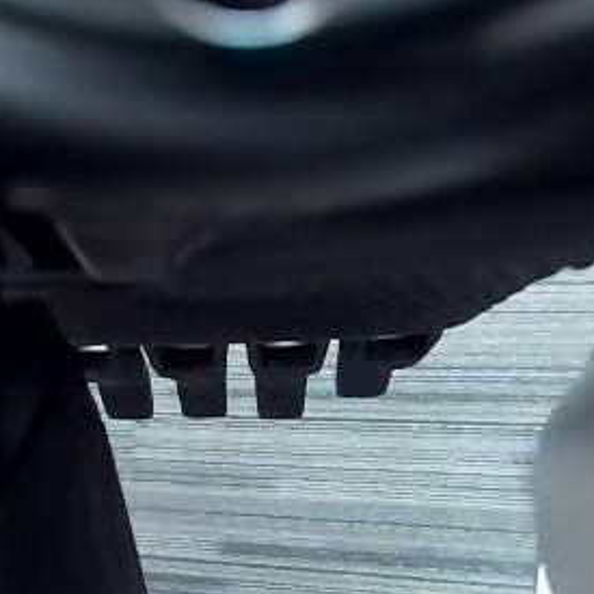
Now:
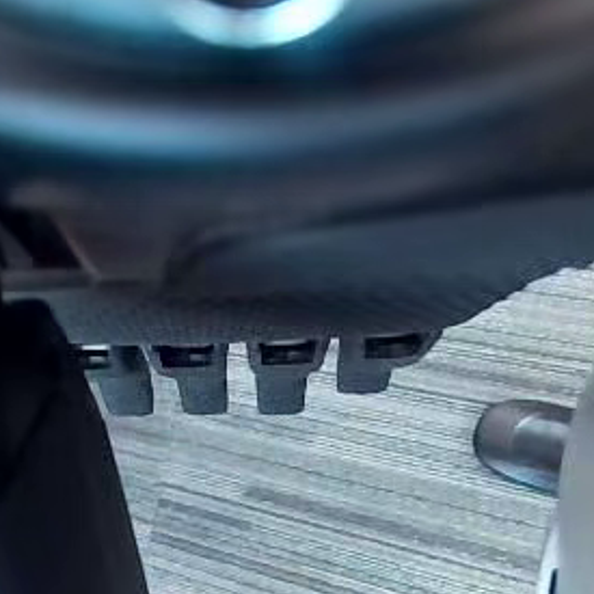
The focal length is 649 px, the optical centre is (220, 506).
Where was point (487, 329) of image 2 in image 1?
hidden
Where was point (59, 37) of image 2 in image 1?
on the gripper
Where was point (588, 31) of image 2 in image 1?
on the gripper
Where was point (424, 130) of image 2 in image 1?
on the gripper
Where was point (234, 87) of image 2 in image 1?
on the gripper
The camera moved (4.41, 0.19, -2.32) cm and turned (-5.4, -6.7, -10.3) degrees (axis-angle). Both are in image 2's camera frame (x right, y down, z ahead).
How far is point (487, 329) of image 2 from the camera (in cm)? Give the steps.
In image 1: hidden, so can't triangulate
Estimated depth ≈ 55.3 cm
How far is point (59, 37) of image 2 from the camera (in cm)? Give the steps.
In image 1: it moves with the camera, so can't triangulate
Estimated depth ≈ 4.0 cm
